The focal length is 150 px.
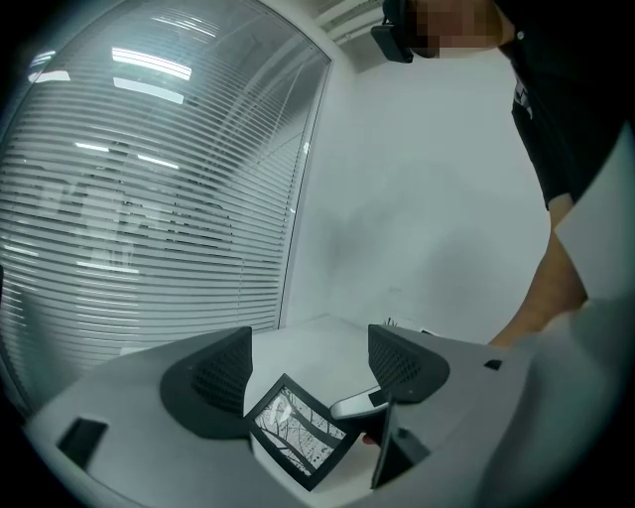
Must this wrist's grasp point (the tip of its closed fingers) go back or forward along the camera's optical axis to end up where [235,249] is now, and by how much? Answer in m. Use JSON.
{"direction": "forward", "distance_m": 0.320}

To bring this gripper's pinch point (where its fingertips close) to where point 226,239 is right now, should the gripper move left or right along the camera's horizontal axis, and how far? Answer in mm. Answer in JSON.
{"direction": "left", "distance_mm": 277}

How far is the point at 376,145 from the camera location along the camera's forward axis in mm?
649

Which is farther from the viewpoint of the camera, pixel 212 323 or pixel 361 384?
pixel 212 323

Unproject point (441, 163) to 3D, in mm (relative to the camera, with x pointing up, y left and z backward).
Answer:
(377, -517, -459)

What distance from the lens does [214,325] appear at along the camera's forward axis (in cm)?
38.2

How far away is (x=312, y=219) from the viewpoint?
2.018ft

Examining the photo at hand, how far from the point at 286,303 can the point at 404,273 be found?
472 millimetres

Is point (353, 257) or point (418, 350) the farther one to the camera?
point (353, 257)

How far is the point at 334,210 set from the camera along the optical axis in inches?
28.66

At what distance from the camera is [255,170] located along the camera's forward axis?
450 mm

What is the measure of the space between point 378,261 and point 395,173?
40.9cm

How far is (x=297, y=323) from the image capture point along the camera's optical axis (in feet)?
1.937

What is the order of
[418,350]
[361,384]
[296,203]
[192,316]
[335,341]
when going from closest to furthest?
1. [418,350]
2. [361,384]
3. [192,316]
4. [335,341]
5. [296,203]

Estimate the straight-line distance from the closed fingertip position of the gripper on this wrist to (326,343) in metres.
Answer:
0.440

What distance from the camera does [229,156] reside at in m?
0.378

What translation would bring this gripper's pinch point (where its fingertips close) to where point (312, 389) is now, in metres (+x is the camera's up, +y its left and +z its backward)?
(-0.246, 0.018, -0.152)

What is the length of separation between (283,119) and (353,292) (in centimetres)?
81.8

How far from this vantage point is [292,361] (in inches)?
13.80

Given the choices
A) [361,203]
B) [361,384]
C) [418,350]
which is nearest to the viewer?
[418,350]

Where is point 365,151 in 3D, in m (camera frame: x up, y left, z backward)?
(0.548, -0.261, -0.688)

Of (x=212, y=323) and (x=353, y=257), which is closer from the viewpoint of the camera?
(x=212, y=323)

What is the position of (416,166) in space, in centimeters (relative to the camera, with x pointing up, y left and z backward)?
(38.0, -43.1, -52.5)

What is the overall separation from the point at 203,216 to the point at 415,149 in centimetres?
86.7

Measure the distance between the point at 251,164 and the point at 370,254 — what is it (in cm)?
58.0

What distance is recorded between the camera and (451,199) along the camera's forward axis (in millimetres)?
434

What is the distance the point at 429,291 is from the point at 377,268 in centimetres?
22.1
